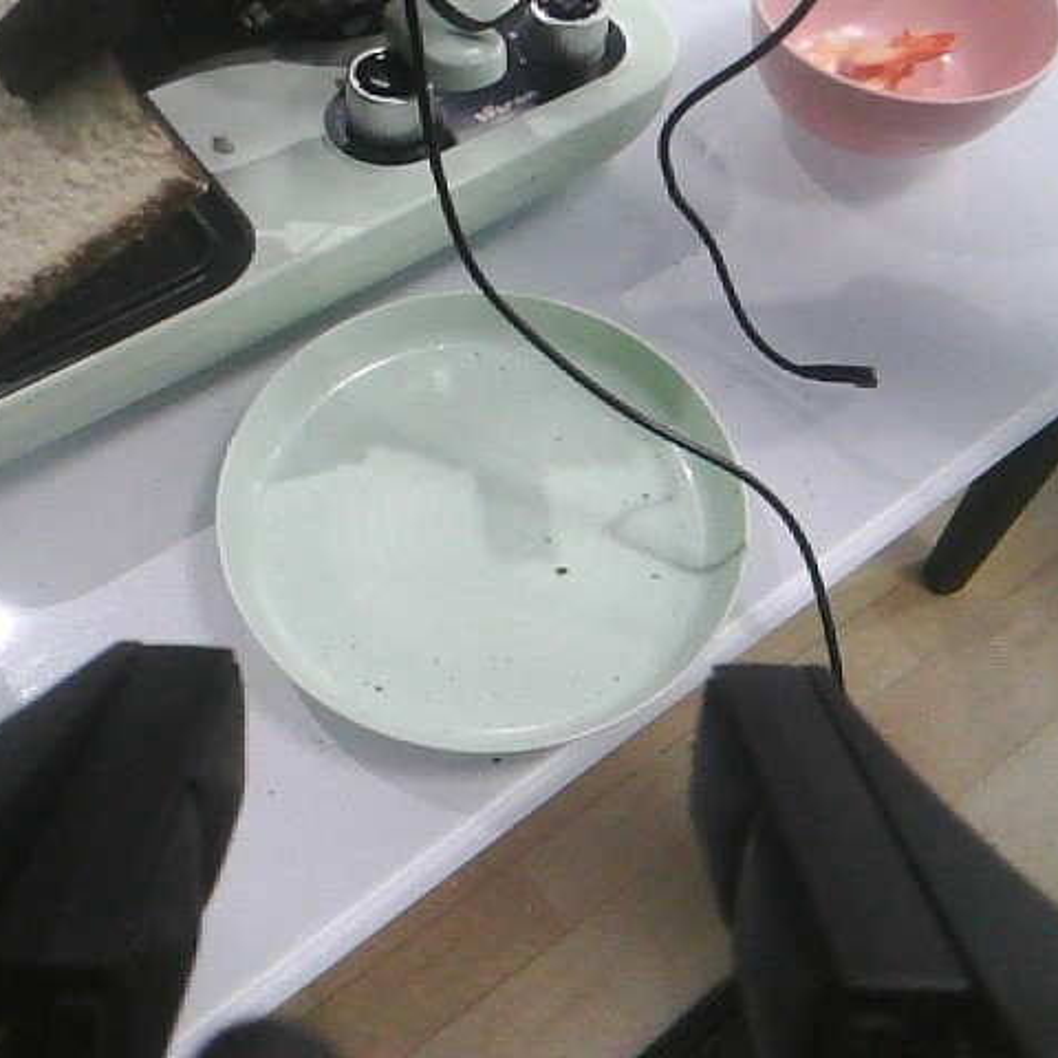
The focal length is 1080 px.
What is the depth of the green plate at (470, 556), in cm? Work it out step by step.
Physical size ≈ 17.8 cm
Edges: (259, 399), (665, 691)
Apparent size = √((665 − 259)² + (691 − 399)²) = 500 px
Distance = focal length × physical size / apparent size = 1080 × 17.8 / 500 = 38.4 cm
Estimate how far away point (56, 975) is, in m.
0.07
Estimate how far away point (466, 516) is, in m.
0.39
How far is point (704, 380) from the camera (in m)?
0.43
